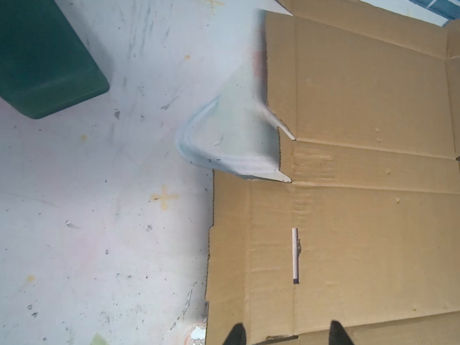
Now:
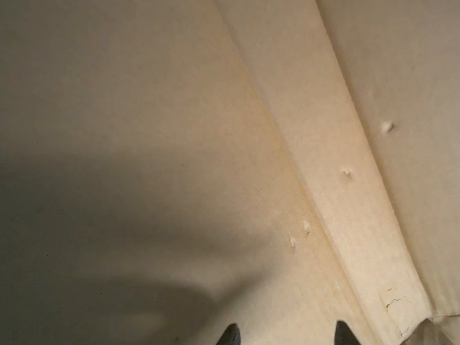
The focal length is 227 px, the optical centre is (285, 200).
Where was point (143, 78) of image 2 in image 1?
[303, 232]
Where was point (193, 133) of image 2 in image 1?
[316, 252]
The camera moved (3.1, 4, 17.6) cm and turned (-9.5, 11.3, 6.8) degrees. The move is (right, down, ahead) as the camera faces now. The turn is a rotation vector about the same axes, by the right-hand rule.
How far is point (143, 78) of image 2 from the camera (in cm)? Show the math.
Match in image 1: (303, 232)
Lens distortion: small, but non-square pixels can throw off triangulation
Depth by eye ≈ 9.8 cm
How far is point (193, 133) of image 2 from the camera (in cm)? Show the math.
Match in image 1: (316, 252)
Lens distortion: small
Without the rotation = (316, 252) rotated by (9.5, -11.3, -6.8) degrees = (274, 212)
Shift in x = 274 - 193 = 81 px
Pixels from centre = 274 - 285 = -11 px
Depth = (focal length * move right - pixels from centre * move ahead) / shift = (227 * 3.1 - (-11) * 17.6) / 81 = (703.7 - (-193.6)) / 81 = 897.3 / 81 = 11.1 cm
